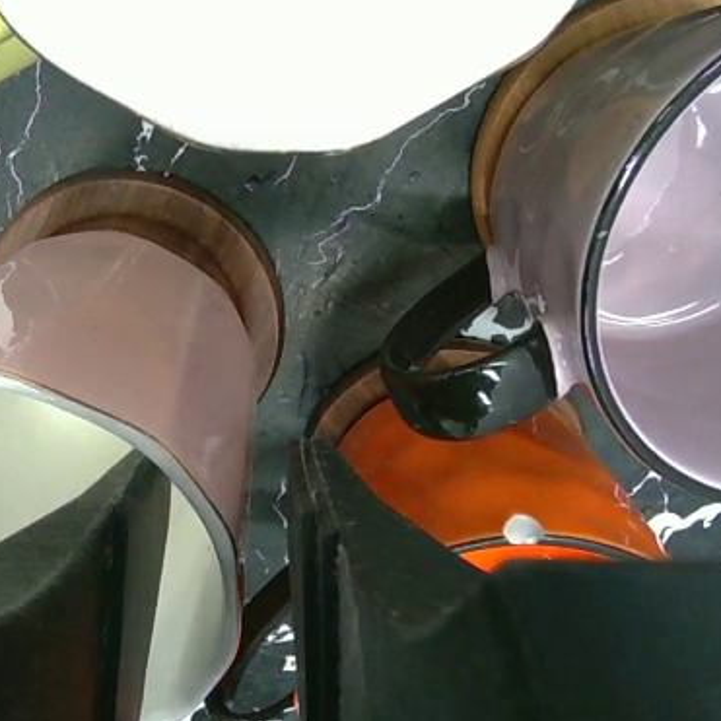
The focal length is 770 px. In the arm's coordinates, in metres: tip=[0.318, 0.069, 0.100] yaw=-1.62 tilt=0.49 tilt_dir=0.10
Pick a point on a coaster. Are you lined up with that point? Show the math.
Coaster: at (162, 210)
Spot straight below the gripper: (228, 450)
Offset right in the picture: about -0.027 m
Offset up in the picture: about 0.031 m
Picture right, in the arm's axes = (cos(yaw), sin(yaw)) = (cos(-1.62), sin(-1.62)) = (-0.049, -0.999)
Picture up, in the arm's axes = (-sin(yaw), cos(yaw)) = (0.999, -0.049)
Move = offset right * picture right + offset up * picture up = -0.027 * (-0.049, -0.999) + 0.031 * (0.999, -0.049) = (0.032, 0.025) m
New position = tip + move = (0.318, 0.069) + (0.032, 0.025) = (0.350, 0.094) m
Distance to move = sqrt(0.032^2 + 0.025^2) = 0.041 m
Lined up (within 0.02 m)? 0.041 >= 0.02, so no
